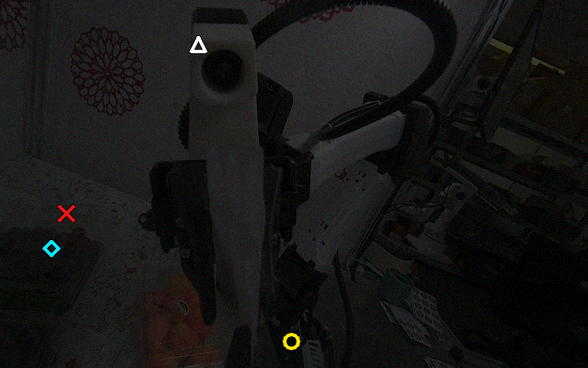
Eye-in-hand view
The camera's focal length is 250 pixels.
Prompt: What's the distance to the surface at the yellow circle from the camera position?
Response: 43.9 cm

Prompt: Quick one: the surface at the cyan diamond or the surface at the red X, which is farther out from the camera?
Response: the surface at the red X

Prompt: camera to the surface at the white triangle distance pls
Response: 12.2 cm

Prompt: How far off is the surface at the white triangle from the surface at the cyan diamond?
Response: 38.4 cm

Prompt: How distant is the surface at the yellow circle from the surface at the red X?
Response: 52.9 cm

